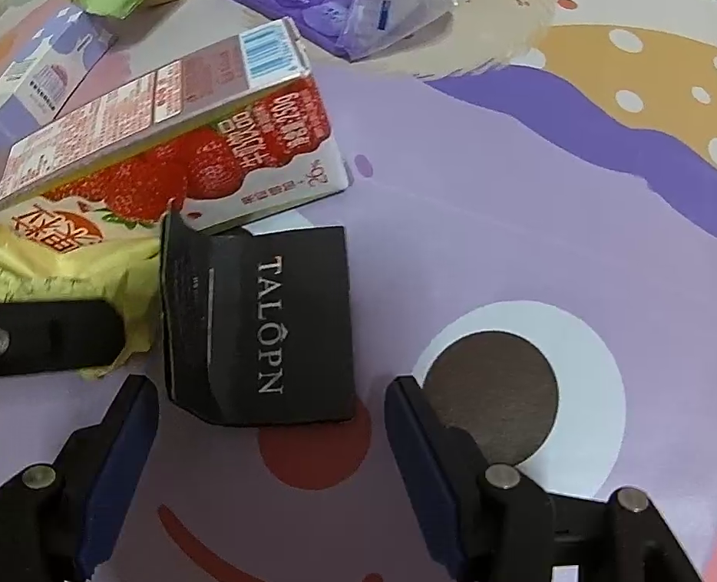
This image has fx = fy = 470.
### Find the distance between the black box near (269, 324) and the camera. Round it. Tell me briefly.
Roughly 14 centimeters.

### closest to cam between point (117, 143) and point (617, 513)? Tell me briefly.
point (617, 513)

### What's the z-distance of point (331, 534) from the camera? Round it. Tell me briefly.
Approximately 12 centimeters.

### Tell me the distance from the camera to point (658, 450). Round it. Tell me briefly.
11 centimeters.

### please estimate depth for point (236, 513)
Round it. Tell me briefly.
13 centimeters, roughly.

